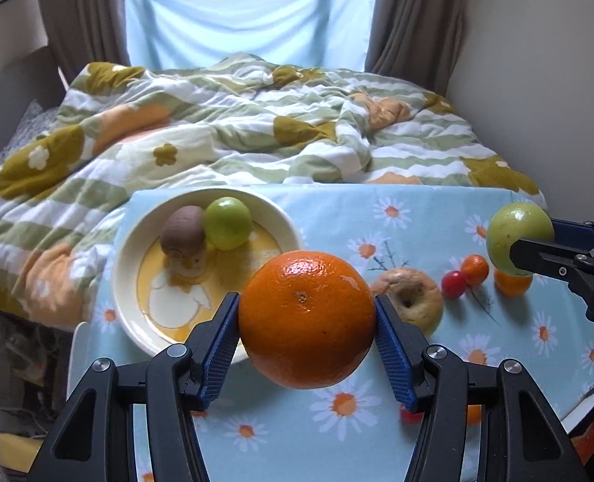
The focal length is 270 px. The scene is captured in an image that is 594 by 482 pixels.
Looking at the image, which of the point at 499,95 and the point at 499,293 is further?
the point at 499,95

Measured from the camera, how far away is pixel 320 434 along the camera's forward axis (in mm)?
192

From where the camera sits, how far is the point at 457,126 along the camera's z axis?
0.80 metres

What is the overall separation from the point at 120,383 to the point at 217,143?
2.257 feet

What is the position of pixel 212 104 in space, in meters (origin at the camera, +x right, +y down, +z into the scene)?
(-0.276, -0.436, 0.769)

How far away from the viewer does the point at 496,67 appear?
735 millimetres

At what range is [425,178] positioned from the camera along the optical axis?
61.2cm

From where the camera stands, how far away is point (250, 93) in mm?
889

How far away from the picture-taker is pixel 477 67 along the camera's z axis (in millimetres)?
846

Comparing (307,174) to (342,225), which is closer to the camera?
(342,225)

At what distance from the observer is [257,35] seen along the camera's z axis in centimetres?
109.4

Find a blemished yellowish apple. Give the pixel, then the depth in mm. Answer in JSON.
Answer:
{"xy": [412, 299], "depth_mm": 212}

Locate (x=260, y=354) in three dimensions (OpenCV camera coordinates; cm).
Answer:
(-1.3, 4.2, 9.4)

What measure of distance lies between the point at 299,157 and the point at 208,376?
0.55 metres

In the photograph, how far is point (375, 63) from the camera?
1173mm

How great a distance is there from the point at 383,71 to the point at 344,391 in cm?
144.9

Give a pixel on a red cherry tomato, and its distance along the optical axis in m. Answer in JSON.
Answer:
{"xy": [454, 284], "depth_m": 0.254}

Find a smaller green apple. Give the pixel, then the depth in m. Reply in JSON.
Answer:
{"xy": [227, 223], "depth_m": 0.257}

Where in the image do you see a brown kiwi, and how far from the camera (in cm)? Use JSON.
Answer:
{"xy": [183, 229], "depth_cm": 25.7}

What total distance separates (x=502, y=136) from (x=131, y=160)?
130.3 centimetres

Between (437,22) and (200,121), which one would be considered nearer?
(200,121)

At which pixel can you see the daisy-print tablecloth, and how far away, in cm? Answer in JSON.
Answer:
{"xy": [345, 436], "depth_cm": 19.0}

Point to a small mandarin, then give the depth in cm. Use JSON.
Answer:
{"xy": [475, 269], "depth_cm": 26.2}
